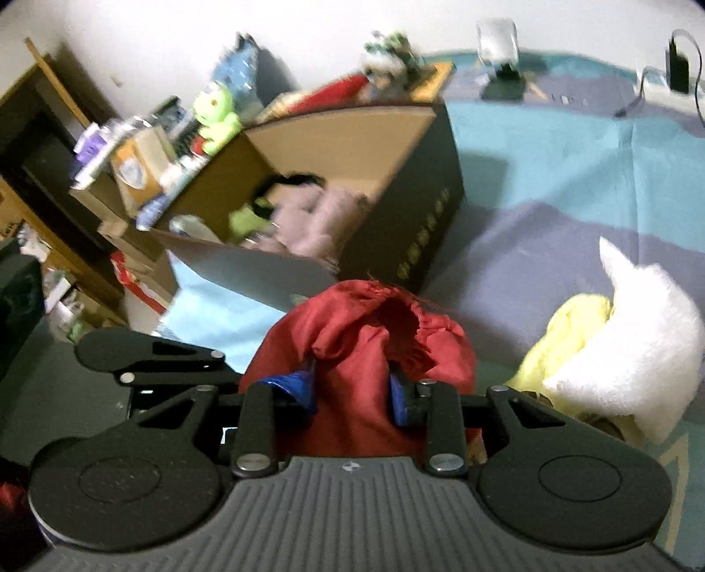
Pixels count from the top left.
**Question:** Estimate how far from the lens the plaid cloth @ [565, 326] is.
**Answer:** plaid cloth not found

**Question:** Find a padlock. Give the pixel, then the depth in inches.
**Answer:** no padlock in view

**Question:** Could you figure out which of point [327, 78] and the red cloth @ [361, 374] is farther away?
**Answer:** point [327, 78]

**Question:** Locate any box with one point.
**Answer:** [410, 220]

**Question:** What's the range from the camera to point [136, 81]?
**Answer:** about 39.8 in

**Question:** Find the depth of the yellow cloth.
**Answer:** about 6.5 in

